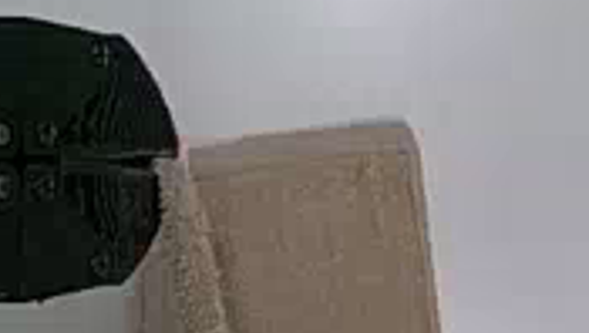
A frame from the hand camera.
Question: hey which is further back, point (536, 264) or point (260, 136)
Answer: point (536, 264)

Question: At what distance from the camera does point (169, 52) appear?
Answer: 0.353 m

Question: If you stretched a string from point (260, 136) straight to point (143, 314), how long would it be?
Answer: 0.100 m

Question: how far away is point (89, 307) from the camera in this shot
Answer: 0.332 m

